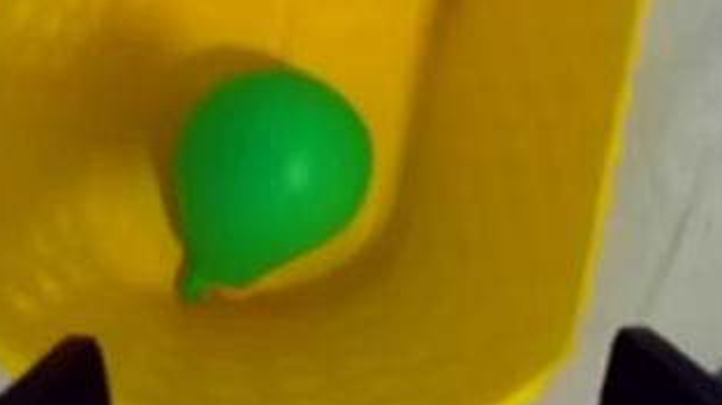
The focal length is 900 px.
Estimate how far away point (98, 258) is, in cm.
30.1
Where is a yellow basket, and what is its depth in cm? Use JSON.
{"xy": [540, 38], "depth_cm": 29.9}
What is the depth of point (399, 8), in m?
0.350
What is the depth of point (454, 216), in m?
0.326
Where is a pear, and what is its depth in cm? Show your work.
Position in the image: (269, 177)
Edges: (174, 189), (370, 169)
Apparent size = √((370 - 174)² + (189 - 169)²) = 197 px
True size ≈ 6.7 cm
Distance from the camera = focal length × true size / apparent size = 900 × 6.7 / 197 = 30.6 cm
